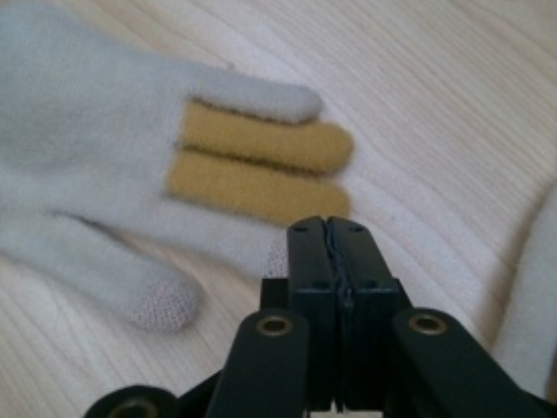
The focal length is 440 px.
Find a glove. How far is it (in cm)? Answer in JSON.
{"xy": [57, 138], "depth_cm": 15.8}
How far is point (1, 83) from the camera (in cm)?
15.2
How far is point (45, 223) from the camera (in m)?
0.162
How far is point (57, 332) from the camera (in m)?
0.152
